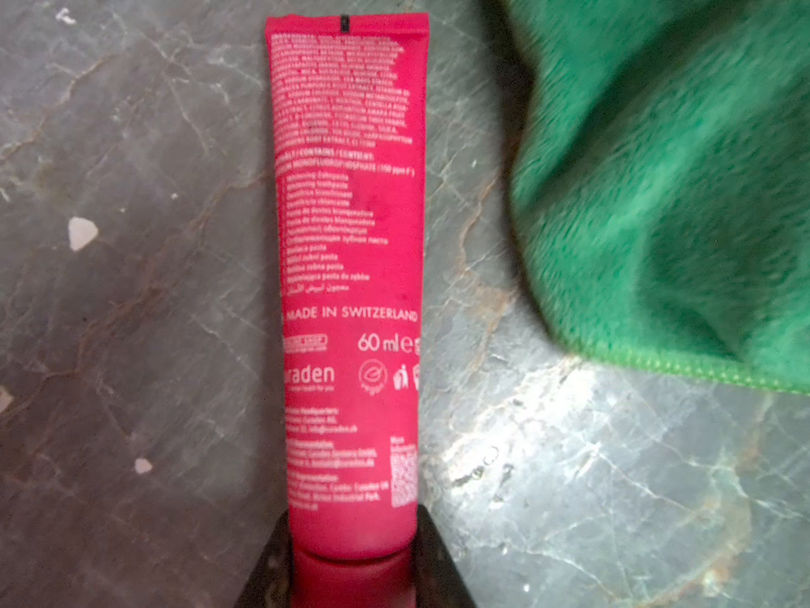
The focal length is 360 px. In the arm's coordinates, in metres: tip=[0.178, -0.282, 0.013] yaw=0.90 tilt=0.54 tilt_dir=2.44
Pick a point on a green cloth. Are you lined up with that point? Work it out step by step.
Green cloth: pixel (692, 178)
Spot straight below the gripper: (353, 525)
Error right in the picture ≈ 0.080 m
Error up in the picture ≈ 0.080 m
Picture right, in the arm's axes = (cos(yaw), sin(yaw)) = (cos(0.90), sin(0.90)) = (0.622, 0.783)
Picture up, in the arm's axes = (-sin(yaw), cos(yaw)) = (-0.783, 0.622)
Move = error right × picture right + error up × picture up = 0.080 × (0.622, 0.783) + 0.080 × (-0.783, 0.622) = (-0.013, 0.112) m
New position = tip + move = (0.178, -0.282) + (-0.013, 0.112) = (0.165, -0.170) m
Length of the move = √((-0.013)² + 0.112²) = 0.113 m
Lined up (within 0.02 m)? 0.113 ≥ 0.02, so no
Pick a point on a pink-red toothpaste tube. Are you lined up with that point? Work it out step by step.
Pink-red toothpaste tube: pixel (347, 65)
Spot straight below the gripper: (353, 525)
Error right in the picture ≈ -0.001 m
Error up in the picture ≈ 0.110 m
Picture right, in the arm's axes = (cos(yaw), sin(yaw)) = (cos(0.90), sin(0.90)) = (0.622, 0.783)
Picture up, in the arm's axes = (-sin(yaw), cos(yaw)) = (-0.783, 0.622)
Move = error right × picture right + error up × picture up = -0.001 × (0.622, 0.783) + 0.110 × (-0.783, 0.622) = (-0.087, 0.068) m
New position = tip + move = (0.178, -0.282) + (-0.087, 0.068) = (0.091, -0.214) m
Length of the move = √((-0.087)² + 0.068²) = 0.110 m
Lined up (within 0.02 m)? 0.110 ≥ 0.02, so no
